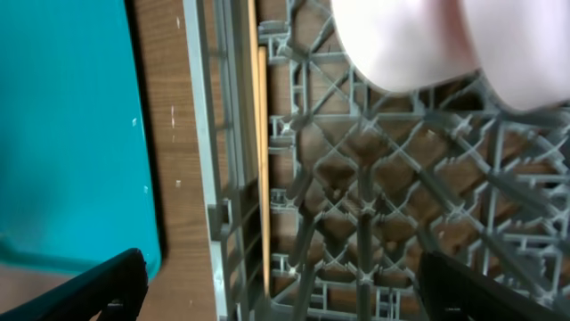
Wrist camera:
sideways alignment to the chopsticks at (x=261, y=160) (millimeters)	left: 21
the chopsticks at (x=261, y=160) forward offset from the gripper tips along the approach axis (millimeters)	173
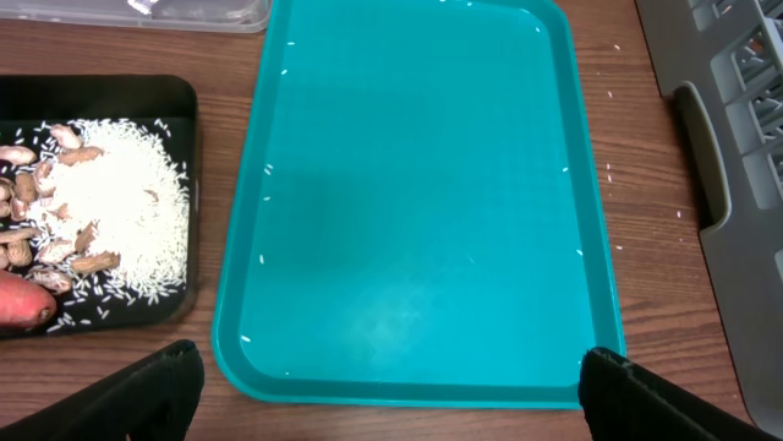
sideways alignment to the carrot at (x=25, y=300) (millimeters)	left: 229
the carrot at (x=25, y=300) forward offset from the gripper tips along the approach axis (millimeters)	128
